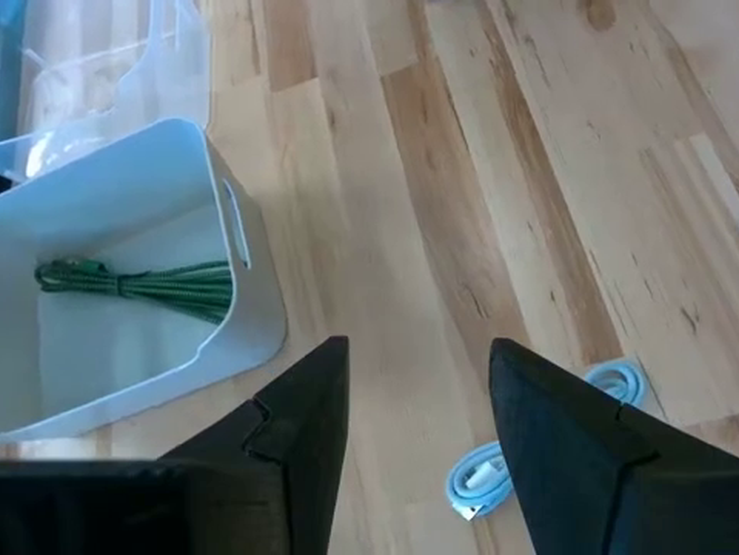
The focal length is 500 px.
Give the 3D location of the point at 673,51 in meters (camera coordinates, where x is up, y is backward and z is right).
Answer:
(0.143, -0.310, 0.193)

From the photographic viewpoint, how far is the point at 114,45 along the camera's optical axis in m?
0.452

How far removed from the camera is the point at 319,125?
36.4 centimetres

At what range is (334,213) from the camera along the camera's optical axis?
336 millimetres

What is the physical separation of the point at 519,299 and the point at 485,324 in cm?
2.4

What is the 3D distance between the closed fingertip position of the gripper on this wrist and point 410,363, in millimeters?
183

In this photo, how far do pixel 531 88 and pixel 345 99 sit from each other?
0.131 m

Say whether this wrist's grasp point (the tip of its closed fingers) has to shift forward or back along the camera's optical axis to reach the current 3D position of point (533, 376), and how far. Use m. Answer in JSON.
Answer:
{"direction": "back", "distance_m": 0.025}

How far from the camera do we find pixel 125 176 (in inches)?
12.38

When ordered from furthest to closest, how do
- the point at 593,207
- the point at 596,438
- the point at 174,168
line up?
the point at 174,168 > the point at 593,207 > the point at 596,438

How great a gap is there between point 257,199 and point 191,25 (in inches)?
7.72

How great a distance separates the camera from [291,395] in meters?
0.076

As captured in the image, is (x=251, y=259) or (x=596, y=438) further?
(x=251, y=259)

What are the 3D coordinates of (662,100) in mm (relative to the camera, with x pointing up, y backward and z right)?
(109, -301, 181)

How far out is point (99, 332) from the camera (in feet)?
1.138

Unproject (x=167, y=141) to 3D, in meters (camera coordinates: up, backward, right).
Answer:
(0.081, -0.299, -0.120)

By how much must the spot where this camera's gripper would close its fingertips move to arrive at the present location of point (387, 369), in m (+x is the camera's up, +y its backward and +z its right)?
(-0.033, -0.183, -0.002)

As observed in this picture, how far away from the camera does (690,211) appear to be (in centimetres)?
27.5

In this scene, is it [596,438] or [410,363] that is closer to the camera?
[596,438]

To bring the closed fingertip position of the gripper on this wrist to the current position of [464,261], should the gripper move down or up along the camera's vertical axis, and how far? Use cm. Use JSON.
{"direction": "up", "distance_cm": 3.0}

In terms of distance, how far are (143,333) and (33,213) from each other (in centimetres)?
10.1

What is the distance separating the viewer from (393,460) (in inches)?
10.80

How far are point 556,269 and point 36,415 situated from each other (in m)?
0.342

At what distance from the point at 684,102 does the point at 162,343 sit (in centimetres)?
36.3

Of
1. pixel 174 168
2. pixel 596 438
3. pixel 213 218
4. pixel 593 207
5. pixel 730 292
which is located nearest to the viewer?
pixel 596 438

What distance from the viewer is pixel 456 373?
0.921 feet

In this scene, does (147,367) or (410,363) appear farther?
(147,367)
